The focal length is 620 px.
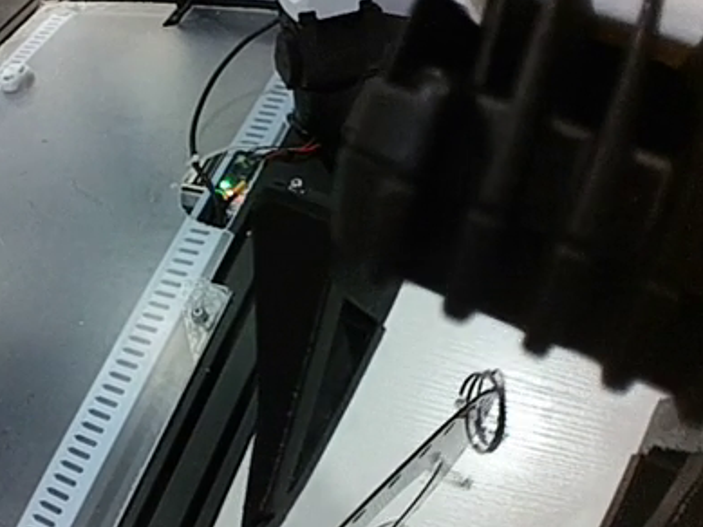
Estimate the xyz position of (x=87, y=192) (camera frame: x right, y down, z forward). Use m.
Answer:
(-0.247, -0.068, 0.542)

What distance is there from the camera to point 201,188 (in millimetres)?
540

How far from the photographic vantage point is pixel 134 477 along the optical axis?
0.385 m

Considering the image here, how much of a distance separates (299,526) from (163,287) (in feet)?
0.719

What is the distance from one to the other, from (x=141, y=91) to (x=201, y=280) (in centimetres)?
27.4

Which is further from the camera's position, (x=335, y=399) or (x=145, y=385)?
(x=145, y=385)

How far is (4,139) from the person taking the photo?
0.595m

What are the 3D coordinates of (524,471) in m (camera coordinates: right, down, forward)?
(0.118, 0.137, 0.388)

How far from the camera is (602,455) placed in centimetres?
39.2

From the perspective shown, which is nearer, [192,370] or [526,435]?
[526,435]

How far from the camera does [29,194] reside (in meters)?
0.543

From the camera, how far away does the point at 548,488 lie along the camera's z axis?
380mm

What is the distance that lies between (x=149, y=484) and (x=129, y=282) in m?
0.174

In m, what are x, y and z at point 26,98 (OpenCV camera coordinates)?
(-0.378, -0.198, 0.639)

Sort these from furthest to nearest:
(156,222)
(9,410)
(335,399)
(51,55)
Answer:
(51,55)
(156,222)
(9,410)
(335,399)

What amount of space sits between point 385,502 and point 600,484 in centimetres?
14.7

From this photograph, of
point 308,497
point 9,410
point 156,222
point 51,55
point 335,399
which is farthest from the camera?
point 51,55

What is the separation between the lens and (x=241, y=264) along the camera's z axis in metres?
0.492

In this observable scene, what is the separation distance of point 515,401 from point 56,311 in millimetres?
364

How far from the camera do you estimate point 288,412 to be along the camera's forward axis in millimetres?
125

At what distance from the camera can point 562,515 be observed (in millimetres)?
368

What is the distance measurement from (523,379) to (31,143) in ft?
1.751

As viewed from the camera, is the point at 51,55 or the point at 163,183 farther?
the point at 51,55
